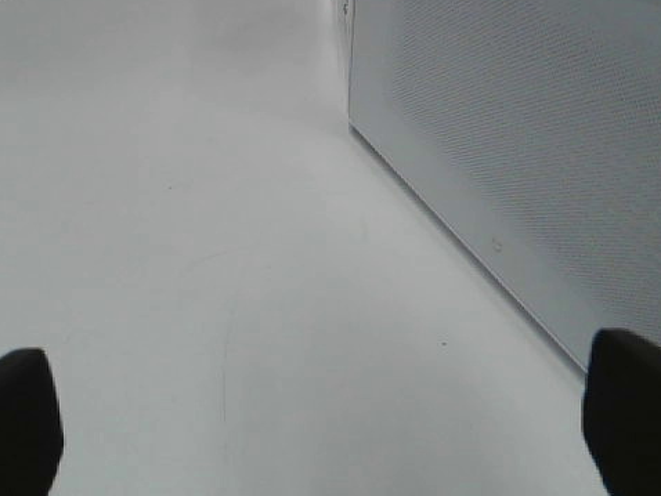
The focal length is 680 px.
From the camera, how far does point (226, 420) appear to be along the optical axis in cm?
37.1

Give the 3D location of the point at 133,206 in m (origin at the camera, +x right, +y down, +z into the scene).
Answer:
(-0.137, -0.029, 0.475)

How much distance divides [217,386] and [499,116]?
0.215 meters

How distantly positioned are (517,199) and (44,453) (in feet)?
1.027

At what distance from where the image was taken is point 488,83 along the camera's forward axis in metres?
0.366

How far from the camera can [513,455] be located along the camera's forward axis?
36.0 centimetres

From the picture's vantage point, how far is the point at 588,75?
1.005ft

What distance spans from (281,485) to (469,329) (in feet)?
0.472

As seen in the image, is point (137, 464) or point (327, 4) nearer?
point (137, 464)

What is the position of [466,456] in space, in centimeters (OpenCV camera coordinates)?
(7.1, 10.9, 35.9)

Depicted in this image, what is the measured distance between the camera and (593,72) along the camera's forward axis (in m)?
0.303

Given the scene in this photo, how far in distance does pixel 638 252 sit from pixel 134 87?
0.410 m

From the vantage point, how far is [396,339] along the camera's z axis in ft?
1.330

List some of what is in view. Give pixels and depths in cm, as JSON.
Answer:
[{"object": "bare white table", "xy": [190, 252], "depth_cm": 44.9}, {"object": "perforated white panel", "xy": [575, 127], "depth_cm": 32.4}]

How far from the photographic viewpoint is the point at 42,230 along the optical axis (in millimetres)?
461

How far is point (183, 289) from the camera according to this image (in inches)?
16.88

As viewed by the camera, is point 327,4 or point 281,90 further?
point 327,4

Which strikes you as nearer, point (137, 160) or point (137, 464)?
point (137, 464)
